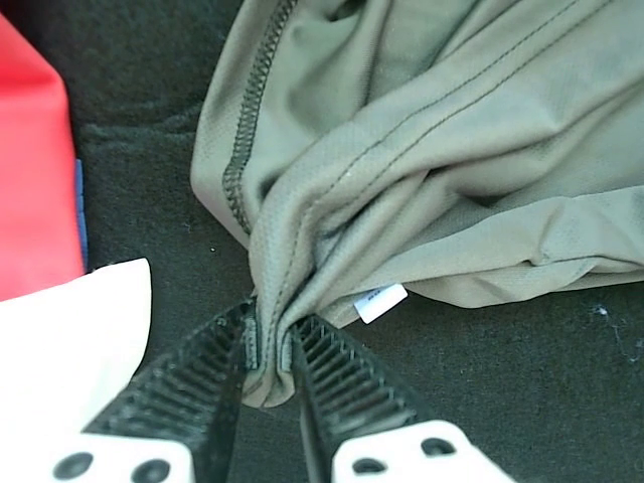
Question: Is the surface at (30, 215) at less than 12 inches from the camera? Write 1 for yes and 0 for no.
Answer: 1

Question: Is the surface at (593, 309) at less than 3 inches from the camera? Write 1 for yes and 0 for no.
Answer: 0

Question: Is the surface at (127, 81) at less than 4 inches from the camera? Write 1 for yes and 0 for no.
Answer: 0

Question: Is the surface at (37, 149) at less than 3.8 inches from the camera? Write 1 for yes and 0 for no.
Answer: 0

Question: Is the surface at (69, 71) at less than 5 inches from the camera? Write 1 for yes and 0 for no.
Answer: 0

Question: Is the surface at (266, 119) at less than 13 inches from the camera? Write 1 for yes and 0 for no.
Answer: 1

